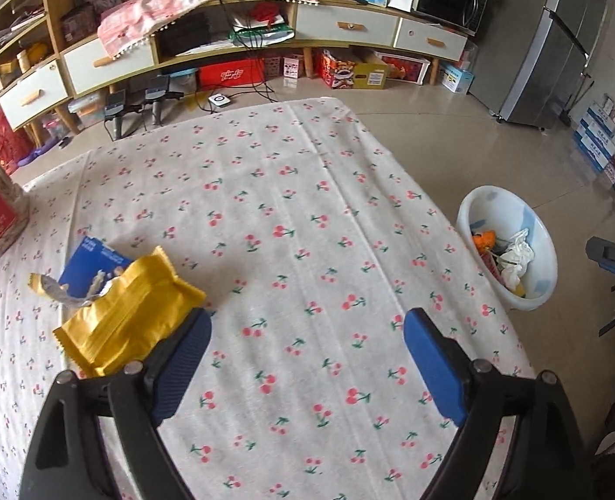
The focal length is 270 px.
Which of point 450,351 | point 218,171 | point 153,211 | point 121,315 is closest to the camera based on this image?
point 450,351

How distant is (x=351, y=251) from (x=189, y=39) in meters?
1.061

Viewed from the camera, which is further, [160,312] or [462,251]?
[462,251]

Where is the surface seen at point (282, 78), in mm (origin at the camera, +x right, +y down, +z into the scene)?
(-111, -767, 1027)

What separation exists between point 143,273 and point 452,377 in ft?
0.629

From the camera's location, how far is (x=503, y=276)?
30.8 cm

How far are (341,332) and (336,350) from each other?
15mm

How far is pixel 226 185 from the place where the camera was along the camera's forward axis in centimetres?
25.7

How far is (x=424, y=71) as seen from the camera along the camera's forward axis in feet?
3.661

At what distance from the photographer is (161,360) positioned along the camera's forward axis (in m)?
0.072

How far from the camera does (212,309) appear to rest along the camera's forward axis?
197 millimetres

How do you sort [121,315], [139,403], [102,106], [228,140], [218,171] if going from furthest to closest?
[102,106], [228,140], [218,171], [121,315], [139,403]

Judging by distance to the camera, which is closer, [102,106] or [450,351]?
[450,351]

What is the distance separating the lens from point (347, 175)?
10.94 inches

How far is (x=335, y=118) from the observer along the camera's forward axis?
1.119ft

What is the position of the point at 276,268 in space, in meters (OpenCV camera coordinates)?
(-0.026, 0.015, 0.219)

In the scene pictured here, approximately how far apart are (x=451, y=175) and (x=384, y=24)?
0.737 metres

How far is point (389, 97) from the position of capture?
1.032 metres

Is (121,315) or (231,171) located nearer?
(121,315)

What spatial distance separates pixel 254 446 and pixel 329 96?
112.3 centimetres

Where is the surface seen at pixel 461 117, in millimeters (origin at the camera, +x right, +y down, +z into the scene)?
(770, -648, 1056)

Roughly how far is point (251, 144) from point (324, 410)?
278mm

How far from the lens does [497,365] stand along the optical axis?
18.9cm
